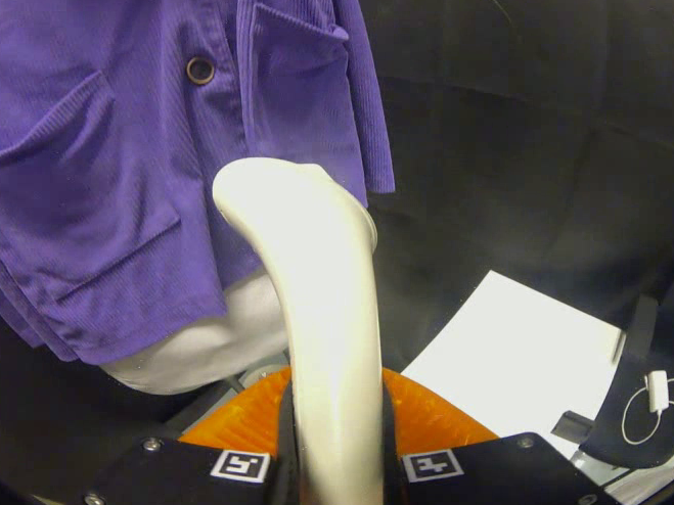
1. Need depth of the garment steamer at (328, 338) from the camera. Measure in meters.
From where the picture was taken, the garment steamer at (328, 338) is about 0.114 meters away.
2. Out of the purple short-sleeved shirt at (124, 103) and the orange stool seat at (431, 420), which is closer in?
From the camera's viewpoint, the closer of the purple short-sleeved shirt at (124, 103) and the orange stool seat at (431, 420) is the orange stool seat.
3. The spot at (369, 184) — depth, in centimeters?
The z-distance from the camera to the spot at (369, 184) is 36.2 centimeters.
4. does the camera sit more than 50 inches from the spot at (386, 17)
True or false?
false
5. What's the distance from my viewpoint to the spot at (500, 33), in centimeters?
Relative to the camera, the spot at (500, 33) sits at a depth of 43.1 centimeters.
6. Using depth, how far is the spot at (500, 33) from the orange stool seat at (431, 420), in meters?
Measured in 3D, the distance from the spot at (500, 33) to the orange stool seat at (431, 420) is 0.675 meters.
